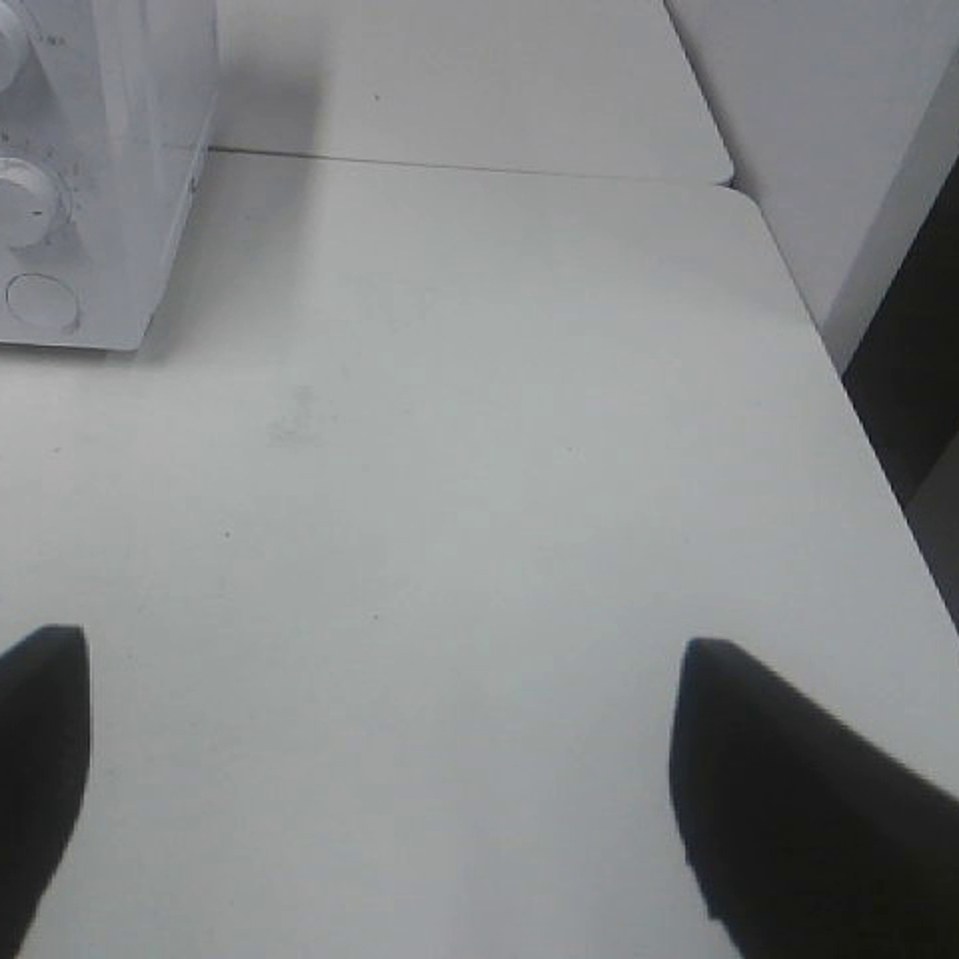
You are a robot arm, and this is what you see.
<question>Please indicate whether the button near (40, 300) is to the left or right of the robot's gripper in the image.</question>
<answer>left</answer>
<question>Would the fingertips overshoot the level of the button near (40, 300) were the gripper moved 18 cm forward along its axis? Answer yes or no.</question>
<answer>no</answer>
